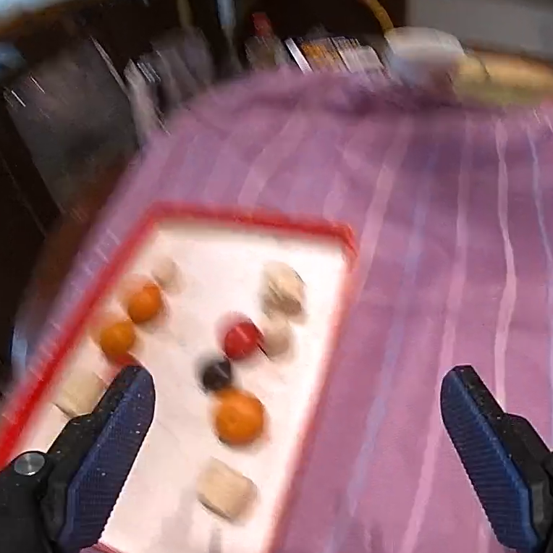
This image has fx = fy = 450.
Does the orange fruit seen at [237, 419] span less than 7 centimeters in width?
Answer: yep
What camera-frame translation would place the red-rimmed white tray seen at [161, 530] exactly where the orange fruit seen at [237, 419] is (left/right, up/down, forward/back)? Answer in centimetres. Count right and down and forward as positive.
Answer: [4.7, -6.9, 3.1]
